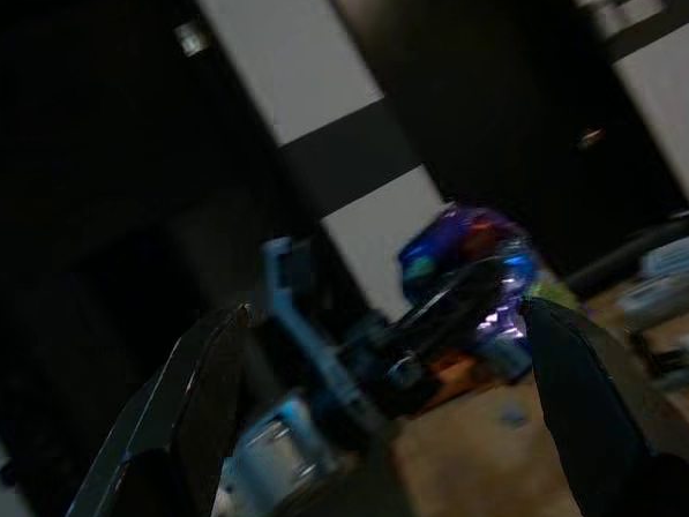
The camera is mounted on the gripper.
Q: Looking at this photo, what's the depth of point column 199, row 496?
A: 3.0 inches from the camera.
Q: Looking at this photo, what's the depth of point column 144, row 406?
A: 2.8 inches from the camera.
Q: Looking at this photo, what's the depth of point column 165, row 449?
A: 2.7 inches from the camera.
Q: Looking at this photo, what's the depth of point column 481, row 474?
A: 17.1 inches from the camera.
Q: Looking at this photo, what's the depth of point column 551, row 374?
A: 3.7 inches from the camera.
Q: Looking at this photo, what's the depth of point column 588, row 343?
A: 3.3 inches from the camera.
